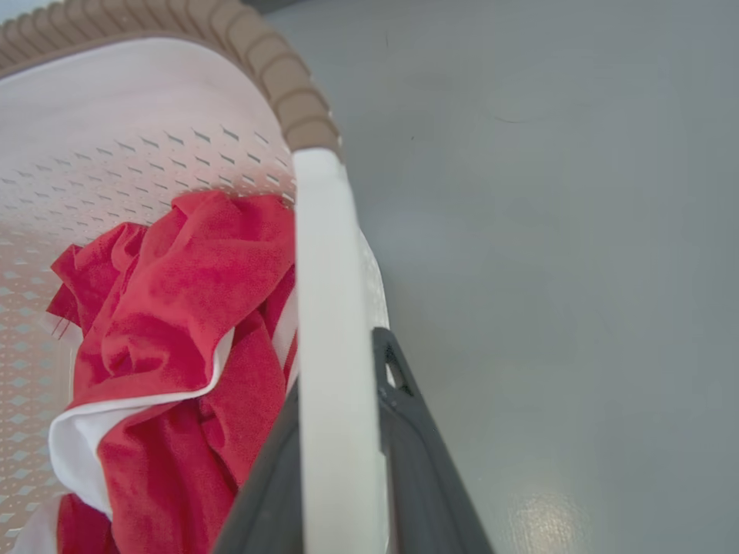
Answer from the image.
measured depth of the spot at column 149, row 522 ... 13.8 cm
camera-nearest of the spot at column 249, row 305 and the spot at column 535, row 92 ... The spot at column 249, row 305
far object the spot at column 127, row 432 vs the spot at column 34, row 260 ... The spot at column 34, row 260
